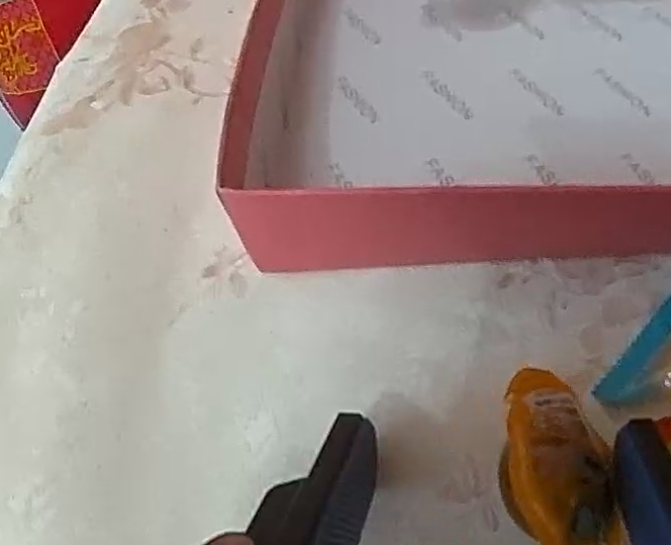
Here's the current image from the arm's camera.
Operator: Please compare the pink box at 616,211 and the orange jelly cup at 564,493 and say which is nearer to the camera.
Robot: orange jelly cup
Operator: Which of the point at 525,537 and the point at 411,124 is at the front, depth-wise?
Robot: point at 525,537
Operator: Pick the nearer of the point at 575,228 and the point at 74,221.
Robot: point at 575,228
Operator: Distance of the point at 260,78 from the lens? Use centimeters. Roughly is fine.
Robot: 16
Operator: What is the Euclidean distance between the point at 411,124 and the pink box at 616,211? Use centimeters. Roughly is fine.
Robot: 7
